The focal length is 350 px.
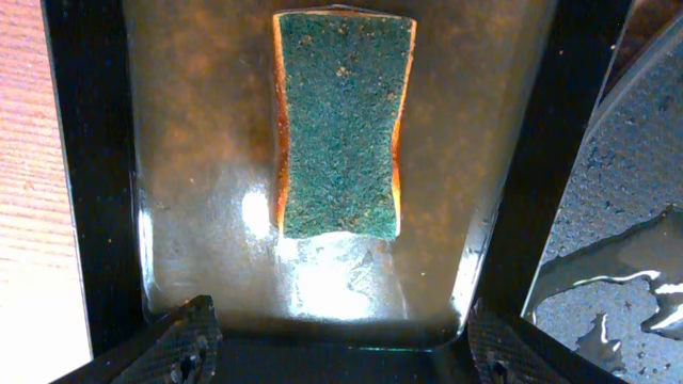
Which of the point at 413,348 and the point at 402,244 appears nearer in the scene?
the point at 402,244

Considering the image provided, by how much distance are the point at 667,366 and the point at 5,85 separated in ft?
1.31

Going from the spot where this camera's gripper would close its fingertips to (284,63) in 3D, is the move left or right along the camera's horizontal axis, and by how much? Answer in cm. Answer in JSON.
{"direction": "left", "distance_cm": 2.0}

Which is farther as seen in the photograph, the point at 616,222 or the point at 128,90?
the point at 616,222

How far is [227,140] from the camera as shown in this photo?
157 millimetres

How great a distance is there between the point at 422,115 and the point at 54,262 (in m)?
0.20

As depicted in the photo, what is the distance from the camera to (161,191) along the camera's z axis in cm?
16.3

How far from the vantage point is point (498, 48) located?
0.15 m

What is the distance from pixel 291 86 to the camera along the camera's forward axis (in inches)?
4.95

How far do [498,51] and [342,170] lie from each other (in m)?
0.09

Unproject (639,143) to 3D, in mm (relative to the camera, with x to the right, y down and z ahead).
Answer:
(148, -25, 172)

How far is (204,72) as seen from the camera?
146 millimetres

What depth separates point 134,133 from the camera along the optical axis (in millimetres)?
152

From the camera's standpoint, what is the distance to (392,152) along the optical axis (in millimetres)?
136

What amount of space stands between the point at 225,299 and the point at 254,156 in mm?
81

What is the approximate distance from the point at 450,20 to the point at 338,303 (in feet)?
0.49

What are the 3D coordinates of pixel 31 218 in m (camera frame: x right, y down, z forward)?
(-0.151, 0.012, 0.166)

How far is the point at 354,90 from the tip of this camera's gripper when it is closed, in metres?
0.08

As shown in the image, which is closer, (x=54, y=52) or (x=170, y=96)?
(x=54, y=52)

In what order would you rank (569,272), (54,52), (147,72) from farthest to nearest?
(569,272) → (147,72) → (54,52)

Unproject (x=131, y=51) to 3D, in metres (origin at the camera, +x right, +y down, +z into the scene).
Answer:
(-0.088, -0.058, 0.141)

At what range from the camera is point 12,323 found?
0.605ft

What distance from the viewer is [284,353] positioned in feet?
0.62

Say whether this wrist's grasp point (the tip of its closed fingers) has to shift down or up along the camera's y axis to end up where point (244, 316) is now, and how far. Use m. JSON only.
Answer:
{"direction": "down", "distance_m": 0.034}

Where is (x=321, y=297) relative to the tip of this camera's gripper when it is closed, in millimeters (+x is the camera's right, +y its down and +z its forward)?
(-12, 23, 94)

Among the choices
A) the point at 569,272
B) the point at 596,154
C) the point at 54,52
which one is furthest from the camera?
the point at 569,272

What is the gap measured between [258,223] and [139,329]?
0.08 meters
